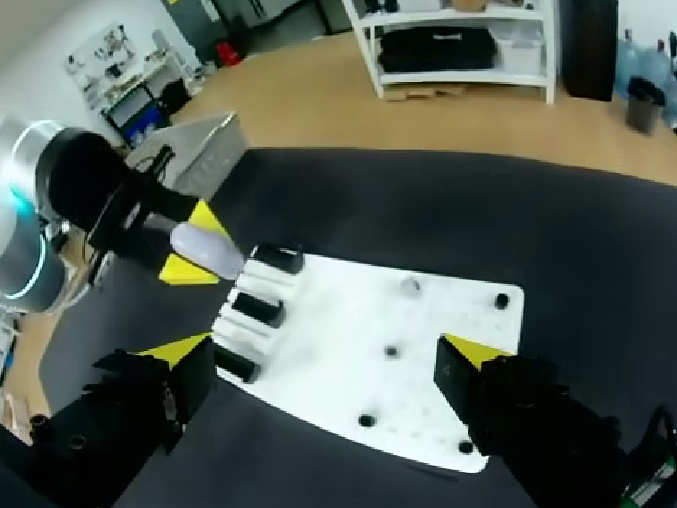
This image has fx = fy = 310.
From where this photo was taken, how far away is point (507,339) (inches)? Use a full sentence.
The distance from the camera to point (507,339) is 8 inches.

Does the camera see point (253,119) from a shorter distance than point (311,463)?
No.

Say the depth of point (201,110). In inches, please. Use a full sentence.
Point (201,110) has a depth from the camera of 125 inches.

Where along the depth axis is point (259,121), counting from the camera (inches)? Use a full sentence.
The camera sees point (259,121) at a depth of 91 inches.

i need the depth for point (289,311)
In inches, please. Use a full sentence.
Seen from the camera, point (289,311) lies at a depth of 12 inches.

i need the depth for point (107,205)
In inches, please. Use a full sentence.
Point (107,205) appears at a camera distance of 8 inches.

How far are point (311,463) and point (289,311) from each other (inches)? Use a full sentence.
The direct distance between point (311,463) and point (289,311) works out to 6 inches.

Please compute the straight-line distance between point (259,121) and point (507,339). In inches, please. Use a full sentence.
distance from point (259,121) to point (507,339) is roughly 100 inches

